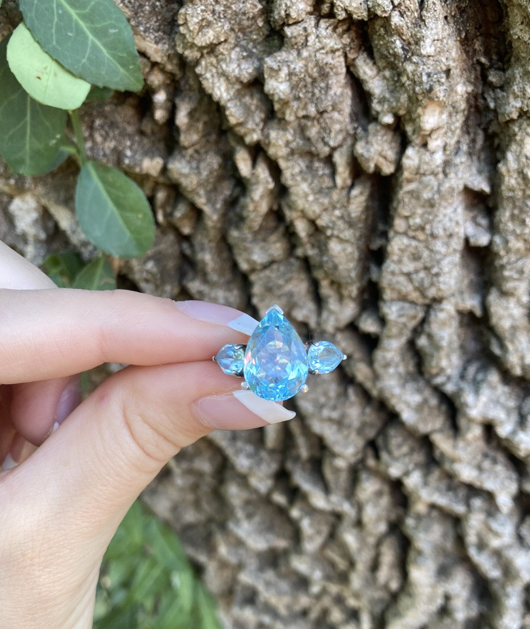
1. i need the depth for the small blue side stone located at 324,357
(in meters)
Roughly 0.150 m from the viewpoint.
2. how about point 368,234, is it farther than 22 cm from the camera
No.
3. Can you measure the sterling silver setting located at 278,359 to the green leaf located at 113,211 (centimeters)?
It's about 5.1 cm.
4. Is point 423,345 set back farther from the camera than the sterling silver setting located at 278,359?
Yes.
